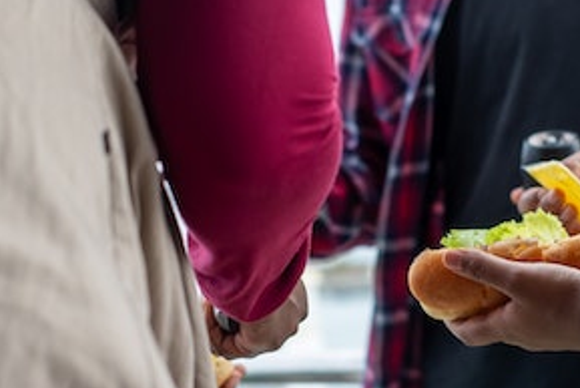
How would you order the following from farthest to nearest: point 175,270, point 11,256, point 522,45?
point 522,45
point 175,270
point 11,256

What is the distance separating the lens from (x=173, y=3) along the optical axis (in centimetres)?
112

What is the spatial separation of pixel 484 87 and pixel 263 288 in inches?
50.2

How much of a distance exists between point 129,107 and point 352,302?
1046 centimetres

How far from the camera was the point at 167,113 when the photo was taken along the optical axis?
1138 mm

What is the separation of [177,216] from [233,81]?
0.16 meters

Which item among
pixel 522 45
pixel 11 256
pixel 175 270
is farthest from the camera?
pixel 522 45

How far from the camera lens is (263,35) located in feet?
3.67

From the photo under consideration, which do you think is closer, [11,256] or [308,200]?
[11,256]

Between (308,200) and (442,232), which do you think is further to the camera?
(442,232)

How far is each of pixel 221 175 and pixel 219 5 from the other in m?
0.12

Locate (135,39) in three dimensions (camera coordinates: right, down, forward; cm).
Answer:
(-11, -11, 117)

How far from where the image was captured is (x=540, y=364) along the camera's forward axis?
2365mm

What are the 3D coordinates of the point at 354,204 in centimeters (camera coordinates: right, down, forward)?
(11, 2, 264)

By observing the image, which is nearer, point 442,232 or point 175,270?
point 175,270

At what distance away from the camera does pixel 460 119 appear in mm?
2510

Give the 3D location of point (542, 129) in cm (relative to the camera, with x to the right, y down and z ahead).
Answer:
(38, -10, 240)

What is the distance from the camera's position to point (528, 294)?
1.32 meters

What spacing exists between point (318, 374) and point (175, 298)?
231cm

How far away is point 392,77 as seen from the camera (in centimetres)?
266

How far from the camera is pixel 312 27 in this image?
1145mm

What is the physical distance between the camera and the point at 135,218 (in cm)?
109

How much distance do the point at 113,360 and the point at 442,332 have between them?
5.15 feet
